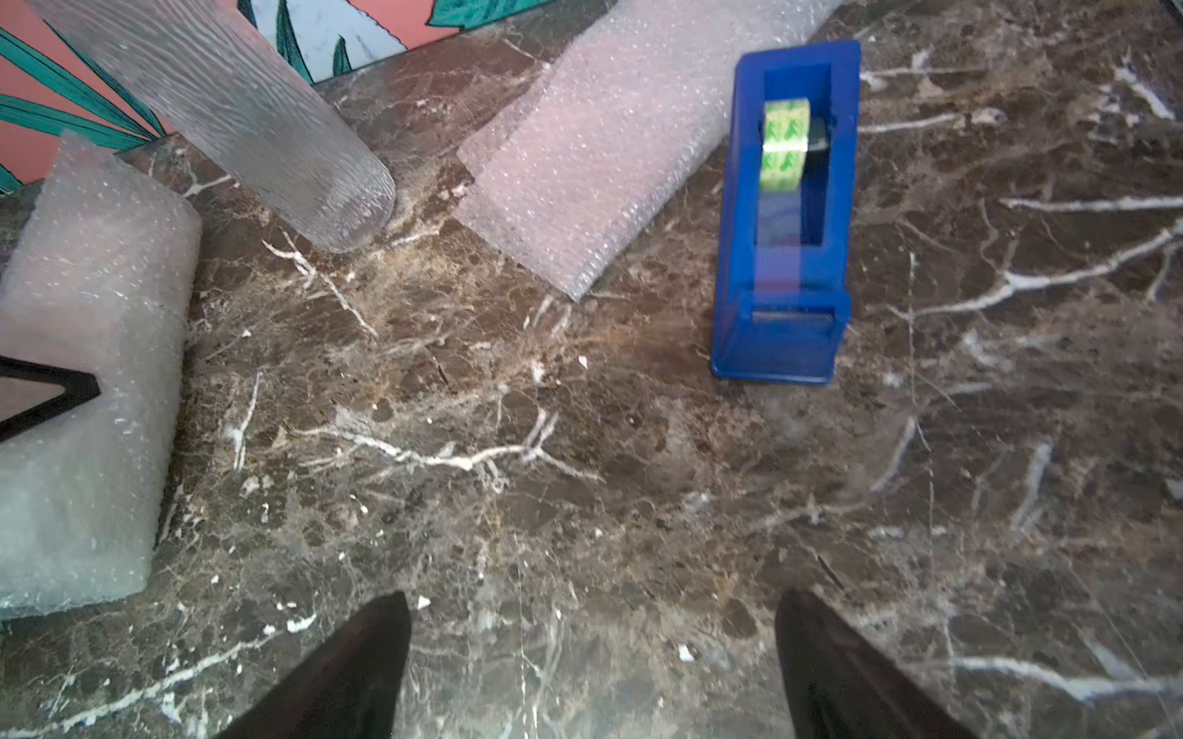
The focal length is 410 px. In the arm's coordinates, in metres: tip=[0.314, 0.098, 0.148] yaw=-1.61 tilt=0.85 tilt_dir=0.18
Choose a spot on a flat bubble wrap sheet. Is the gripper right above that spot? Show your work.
Flat bubble wrap sheet: at (615, 161)
Where the gripper would land: (648, 578)
Error right in the image ≈ -0.012 m
Error up in the image ≈ 0.253 m
Image right, in the arm's axes = (cos(yaw), sin(yaw)) = (cos(-1.61), sin(-1.61)) = (-0.039, -0.999)
Image up, in the arm's axes = (-sin(yaw), cos(yaw)) = (0.999, -0.039)
Move = error right * image right + error up * image up = -0.012 * (-0.039, -0.999) + 0.253 * (0.999, -0.039) = (0.253, 0.002) m
New position = tip + move = (0.314, 0.098) + (0.253, 0.002) = (0.567, 0.100) m
Length of the move = sqrt(0.253^2 + 0.002^2) = 0.253 m
Lined up (within 0.02 m)? 0.253 >= 0.02, so no
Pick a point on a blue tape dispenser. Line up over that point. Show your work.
Blue tape dispenser: at (787, 224)
Where the gripper would land: (648, 578)
Error right in the image ≈ 0.078 m
Error up in the image ≈ 0.148 m
Image right, in the arm's axes = (cos(yaw), sin(yaw)) = (cos(-1.61), sin(-1.61)) = (-0.039, -0.999)
Image up, in the arm's axes = (-sin(yaw), cos(yaw)) = (0.999, -0.039)
Move = error right * image right + error up * image up = 0.078 * (-0.039, -0.999) + 0.148 * (0.999, -0.039) = (0.145, -0.084) m
New position = tip + move = (0.314, 0.098) + (0.145, -0.084) = (0.459, 0.014) m
Length of the move = sqrt(0.145^2 + (-0.084)^2) = 0.168 m
Lined up already (within 0.02 m)? 0.168 >= 0.02, so no
